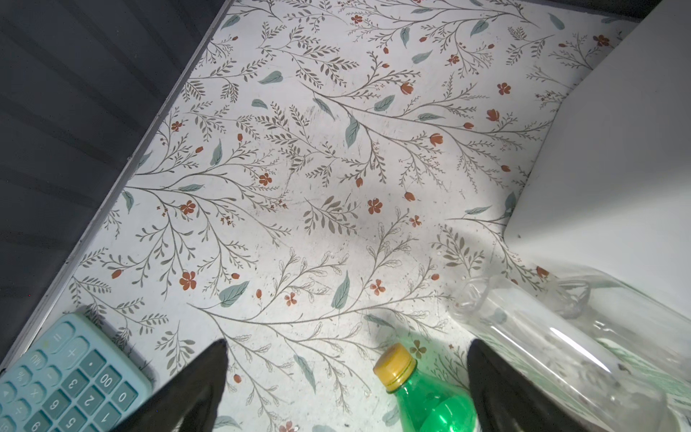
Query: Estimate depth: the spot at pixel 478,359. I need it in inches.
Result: About 3.4 in.
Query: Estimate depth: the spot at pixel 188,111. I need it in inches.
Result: About 12.1 in.
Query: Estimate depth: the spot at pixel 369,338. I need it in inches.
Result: About 9.0 in.
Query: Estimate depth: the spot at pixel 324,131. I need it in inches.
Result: About 11.4 in.
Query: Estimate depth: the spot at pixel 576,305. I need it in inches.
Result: About 7.3 in.
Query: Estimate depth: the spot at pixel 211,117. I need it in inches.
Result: About 11.9 in.
